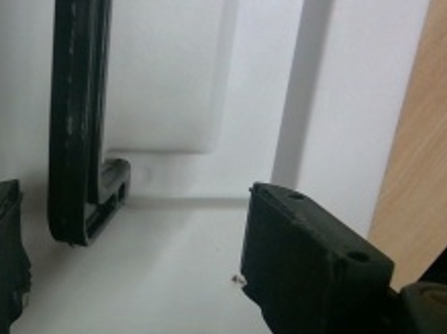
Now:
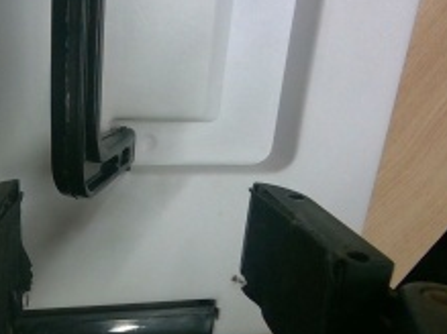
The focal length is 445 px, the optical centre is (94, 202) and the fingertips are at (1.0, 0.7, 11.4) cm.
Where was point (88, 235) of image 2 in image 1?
[80, 272]
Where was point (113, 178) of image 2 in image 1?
[111, 218]
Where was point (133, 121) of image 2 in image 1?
[129, 153]
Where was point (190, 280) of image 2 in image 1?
[186, 319]
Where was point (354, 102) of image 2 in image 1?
[356, 132]
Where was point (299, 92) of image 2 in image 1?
[300, 122]
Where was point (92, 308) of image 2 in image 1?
out of view
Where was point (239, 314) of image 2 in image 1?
out of view
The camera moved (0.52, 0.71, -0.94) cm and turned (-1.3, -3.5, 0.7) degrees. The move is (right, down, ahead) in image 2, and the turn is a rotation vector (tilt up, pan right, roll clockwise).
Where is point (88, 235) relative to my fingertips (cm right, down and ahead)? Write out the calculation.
In image 1: (80, 272)
Lens distortion: small
Without the rotation = (80, 272) rotated by (1.3, 3.5, -0.7) degrees = (108, 262)
Shift in y = 262 - 235 = 27 px
Pixels from centre = 262 - 202 = 60 px
Depth = (focal length · move down - pixels from centre · move ahead) / shift = (445 · 0.71 - 60 · (-0.94)) / 27 = (315.95 - (-56.4)) / 27 = 372.35 / 27 = 13.8 cm
Right of the camera = (x - centre x) · depth / focal length = (88 - 94) · 13.8 / 445 = -0.2 cm
Down from the camera = (y - centre y) · depth / focal length = (235 - 202) · 13.8 / 445 = 1.0 cm
From the fingertips = (right, down, depth) - fingertips = (-0.2, 1.0, 13.8) - (1.0, 0.7, 11.4) = (-1.2, 0.3, 2.4) cm
Is that point where the fingertips would close? no
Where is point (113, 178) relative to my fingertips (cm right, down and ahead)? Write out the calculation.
In image 1: (111, 218)
Lens distortion: small
Without the rotation = (111, 218) rotated by (1.3, 3.5, -0.7) degrees = (138, 208)
Shift in y = 208 - 178 = 30 px
Pixels from centre = 208 - 202 = 6 px
Depth = (focal length · move down - pixels from centre · move ahead) / shift = (445 · 0.71 - 6 · (-0.94)) / 30 = (315.95 - (-5.64)) / 30 = 321.59 / 30 = 10.7 cm
Right of the camera = (x - centre x) · depth / focal length = (113 - 94) · 10.7 / 445 = 0.5 cm
Down from the camera = (y - centre y) · depth / focal length = (178 - 202) · 10.7 / 445 = -0.6 cm
From the fingertips = (right, down, depth) - fingertips = (0.5, -0.6, 10.7) - (1.0, 0.7, 11.4) = (-0.5, -1.3, -0.7) cm
Is that point where the fingertips would close? maybe
